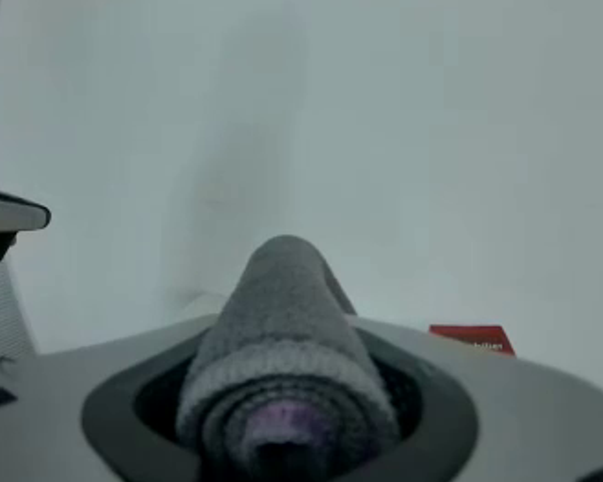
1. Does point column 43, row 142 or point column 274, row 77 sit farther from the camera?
Looking at point column 43, row 142 and point column 274, row 77, the one further back is point column 43, row 142.
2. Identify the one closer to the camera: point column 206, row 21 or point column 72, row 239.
Weighing point column 206, row 21 against point column 72, row 239 for camera distance, the nearer is point column 206, row 21.
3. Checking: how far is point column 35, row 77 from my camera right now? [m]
Relative to the camera, point column 35, row 77 sits at a depth of 0.918 metres.
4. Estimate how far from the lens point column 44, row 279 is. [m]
The distance from the camera to point column 44, row 279 is 1.140 metres.
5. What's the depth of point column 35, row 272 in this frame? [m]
The camera is separated from point column 35, row 272 by 1.077 metres.
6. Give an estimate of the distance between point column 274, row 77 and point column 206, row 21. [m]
distance from point column 274, row 77 to point column 206, row 21 is roughly 0.286 metres
